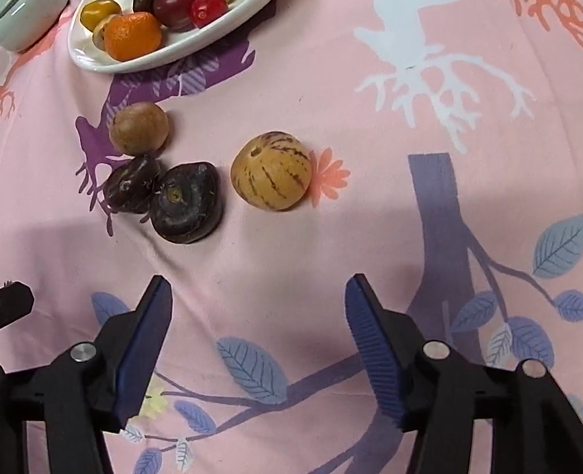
what depth is the surface at 442,203 at
Use cm. Round it. Tell me briefly.
Answer:
Looks like 17 centimeters.
how far between the surface at 474,257 and the surface at 548,164
Use cm. Round it. Answer in a sentence.
Answer:
My estimate is 7 centimeters.
Which lies at a shorter distance from the camera: the surface at 440,274 or the surface at 21,70? Answer in a sentence.
Answer:
The closer one is the surface at 440,274.
What's the camera's distance to the surface at 474,257 (cm)? Round it. Tell me briefly.
Answer:
Depth: 16 centimeters.
Please compute the straight-line distance between the surface at 385,42 and the surface at 442,203. Use cm. Round it. Answer in a sentence.
Answer:
I get 11 centimeters.
